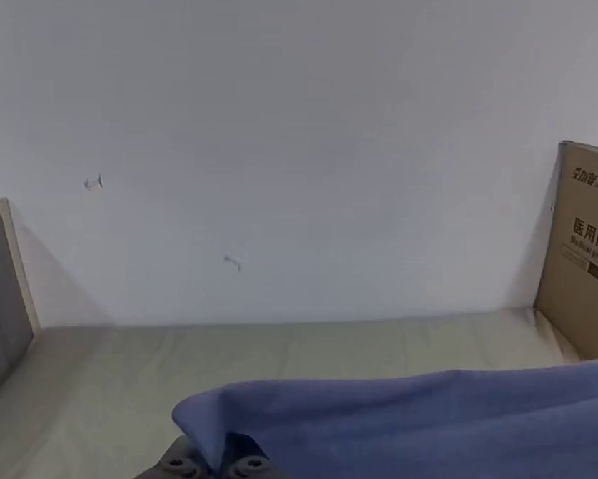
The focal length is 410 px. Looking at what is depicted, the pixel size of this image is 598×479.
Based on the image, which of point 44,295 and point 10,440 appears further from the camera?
point 44,295

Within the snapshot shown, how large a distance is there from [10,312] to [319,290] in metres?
0.794

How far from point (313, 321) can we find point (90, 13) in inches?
37.06

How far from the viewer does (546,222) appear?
1.048 meters

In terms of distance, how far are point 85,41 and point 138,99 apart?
0.193 meters

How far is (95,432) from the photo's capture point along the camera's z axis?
62.9 cm

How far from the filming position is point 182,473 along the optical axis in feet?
0.268

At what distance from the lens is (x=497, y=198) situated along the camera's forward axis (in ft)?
3.305

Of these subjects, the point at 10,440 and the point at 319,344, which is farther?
the point at 319,344

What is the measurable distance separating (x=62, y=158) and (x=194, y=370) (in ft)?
1.965

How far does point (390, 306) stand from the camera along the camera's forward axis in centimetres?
107.6

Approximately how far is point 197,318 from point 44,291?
17.33 inches

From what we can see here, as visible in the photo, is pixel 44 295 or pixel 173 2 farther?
pixel 44 295

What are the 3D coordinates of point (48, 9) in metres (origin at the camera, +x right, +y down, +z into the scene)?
(-0.551, -0.558, 0.727)

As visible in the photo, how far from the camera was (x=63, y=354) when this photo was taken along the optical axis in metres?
0.854

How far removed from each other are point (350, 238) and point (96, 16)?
2.630 feet

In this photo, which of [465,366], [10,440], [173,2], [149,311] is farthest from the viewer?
[149,311]

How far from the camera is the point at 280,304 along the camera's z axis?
104.3 centimetres

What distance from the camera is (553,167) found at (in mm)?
995

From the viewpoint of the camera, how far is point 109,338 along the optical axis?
942 millimetres

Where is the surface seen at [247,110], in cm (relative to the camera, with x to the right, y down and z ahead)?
(-10.6, -28.9, 87.4)

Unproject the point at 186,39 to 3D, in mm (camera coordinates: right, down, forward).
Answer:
(-229, -445, 804)

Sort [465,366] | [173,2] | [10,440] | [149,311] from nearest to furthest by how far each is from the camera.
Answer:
[10,440], [173,2], [465,366], [149,311]
